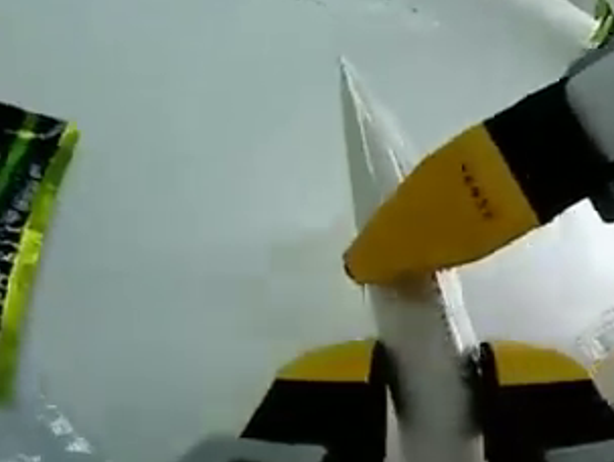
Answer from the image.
Question: whats closer to the camera point x=519, y=296 or point x=173, y=323
Answer: Point x=173, y=323

Question: Point x=499, y=193 or point x=311, y=150: which one is nearer the camera?
Answer: Point x=499, y=193

Question: For point x=404, y=65 and point x=604, y=132, which is farther from the camera?
Answer: Point x=404, y=65

Question: What distance is point x=422, y=47 from the camera at? Answer in centimeters.
Answer: 34.9 centimetres

Question: Point x=604, y=132 is how far from point x=422, y=47? Answer in centimeters.
Answer: 31.9 centimetres

Question: Compute the norm of the vector from point x=311, y=150 to point x=404, y=65. Answer in centimeters.
Answer: 14.9 centimetres

